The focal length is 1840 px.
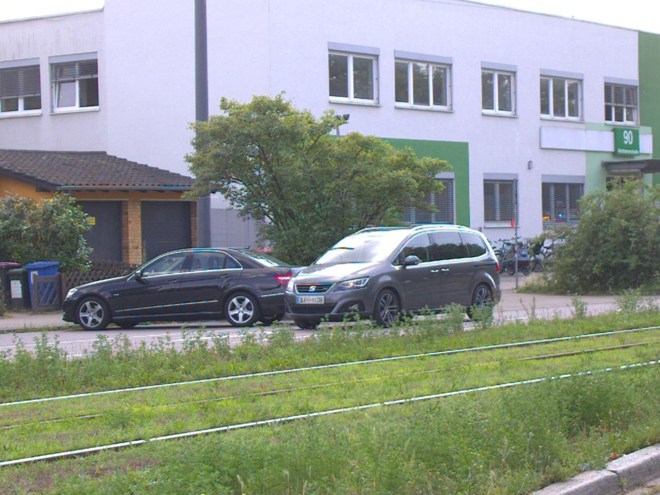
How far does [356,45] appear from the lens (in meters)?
56.0

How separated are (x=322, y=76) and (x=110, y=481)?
44.0 metres

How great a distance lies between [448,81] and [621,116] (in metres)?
12.0

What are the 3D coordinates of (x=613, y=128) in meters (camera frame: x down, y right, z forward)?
(-4.46, 10.65, 69.60)

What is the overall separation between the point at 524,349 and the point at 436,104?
123ft

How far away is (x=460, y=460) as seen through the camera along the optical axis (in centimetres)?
954

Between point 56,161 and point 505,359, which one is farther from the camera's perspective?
point 56,161

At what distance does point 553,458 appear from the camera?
974cm

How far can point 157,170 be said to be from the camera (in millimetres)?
50786

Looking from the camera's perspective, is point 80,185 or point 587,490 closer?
point 587,490

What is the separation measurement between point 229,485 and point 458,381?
8.97 meters

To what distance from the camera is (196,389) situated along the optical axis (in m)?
17.5

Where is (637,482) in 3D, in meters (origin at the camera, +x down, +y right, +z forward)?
(1.26, 1.66, 9.96)

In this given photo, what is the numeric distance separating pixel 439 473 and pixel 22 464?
3.44 meters

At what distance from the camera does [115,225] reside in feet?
156

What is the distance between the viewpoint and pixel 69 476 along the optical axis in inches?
449

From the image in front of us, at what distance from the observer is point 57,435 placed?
13568 millimetres

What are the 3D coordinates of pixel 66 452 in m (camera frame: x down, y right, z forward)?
(1.40, -1.81, 12.57)

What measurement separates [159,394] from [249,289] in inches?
635

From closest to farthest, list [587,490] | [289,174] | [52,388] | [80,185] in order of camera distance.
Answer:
1. [587,490]
2. [52,388]
3. [289,174]
4. [80,185]

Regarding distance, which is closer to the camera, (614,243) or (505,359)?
(505,359)

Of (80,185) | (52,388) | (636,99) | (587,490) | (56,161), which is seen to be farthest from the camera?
(636,99)

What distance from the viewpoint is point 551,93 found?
216 ft
